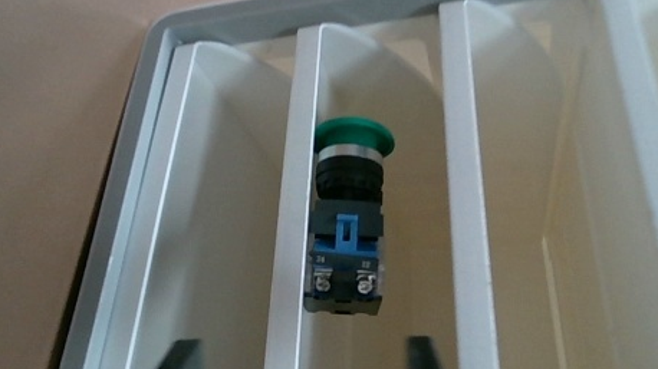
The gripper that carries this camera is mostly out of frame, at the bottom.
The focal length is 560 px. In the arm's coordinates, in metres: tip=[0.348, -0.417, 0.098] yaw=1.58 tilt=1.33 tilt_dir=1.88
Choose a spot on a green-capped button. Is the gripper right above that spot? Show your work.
Green-capped button: at (349, 220)
Spot straight below the gripper: (24, 356)
Offset right in the image ≈ 0.043 m
Offset up in the image ≈ 0.047 m
Image right, in the arm's axes = (cos(yaw), sin(yaw)) = (cos(1.58), sin(1.58)) = (-0.009, 1.000)
Image up, in the arm's axes = (-sin(yaw), cos(yaw)) = (-1.000, -0.009)
Move = offset right × image right + offset up × image up = 0.043 × (-0.009, 1.000) + 0.047 × (-1.000, -0.009) = (-0.047, 0.043) m
Goal = tip + move = (0.348, -0.417) + (-0.047, 0.043) = (0.301, -0.374) m
Distance to move = √((-0.047)² + 0.043²) = 0.064 m
Lined up (within 0.02 m)? 0.064 ≥ 0.02, so no
